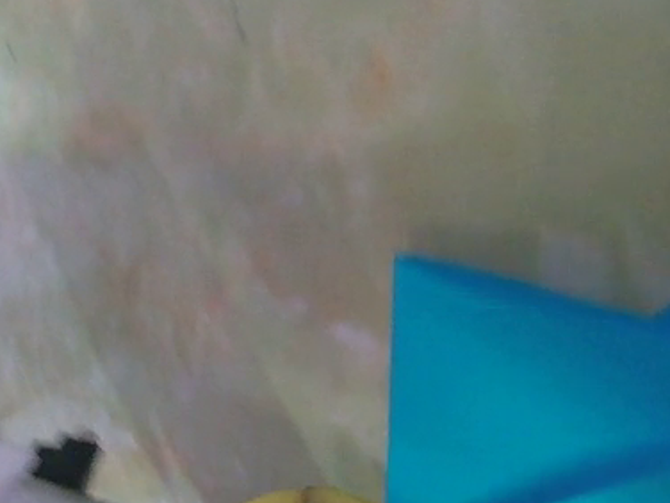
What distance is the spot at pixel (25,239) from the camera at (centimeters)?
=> 34.2
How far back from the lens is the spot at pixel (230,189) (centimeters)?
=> 19.2
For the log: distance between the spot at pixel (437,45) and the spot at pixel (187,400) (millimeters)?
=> 149
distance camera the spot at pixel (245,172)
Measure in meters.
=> 0.186
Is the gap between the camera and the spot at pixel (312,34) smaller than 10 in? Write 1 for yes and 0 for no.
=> 1
